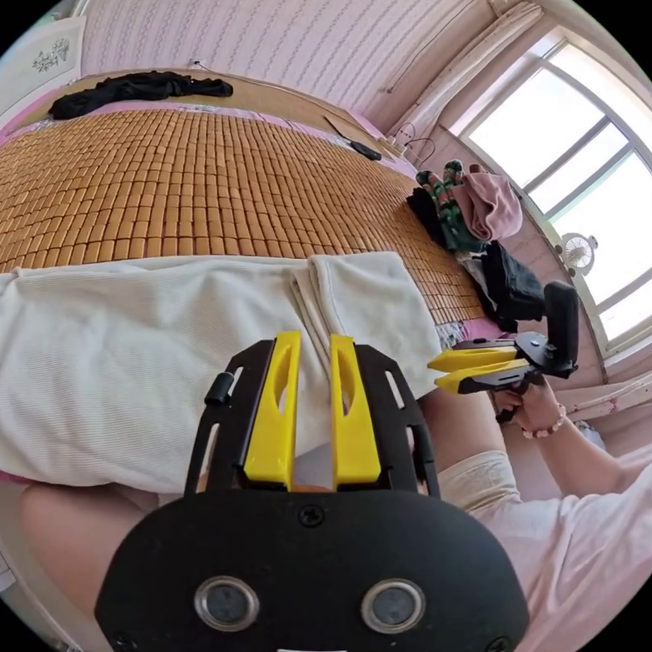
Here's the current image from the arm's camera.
Prompt: quick check: the surface at (x=322, y=323) or the surface at (x=425, y=142) closer to cam? Use a full sentence.
Response: Of the surface at (x=322, y=323) and the surface at (x=425, y=142), the lower depth value goes to the surface at (x=322, y=323).

Prompt: Length of the straight line joining the surface at (x=286, y=227) and the surface at (x=425, y=142)? [meters] Use a full sentence.
Response: The surface at (x=425, y=142) lies at a distance from the surface at (x=286, y=227) of about 1.881 m.

Prompt: Depth to the surface at (x=250, y=151), please. [meters] Use a full sentence.
Response: In camera coordinates, the surface at (x=250, y=151) has a depth of 0.480 m.

Prompt: What is the depth value of the surface at (x=231, y=261)? [meters] Use a full sentence.
Response: The picture puts the surface at (x=231, y=261) at a depth of 0.266 m.

Prompt: which is deeper the surface at (x=209, y=226) or the surface at (x=286, y=227)
Use a full sentence.
Response: Between the surface at (x=209, y=226) and the surface at (x=286, y=227), the one lying at greater depth is the surface at (x=286, y=227).

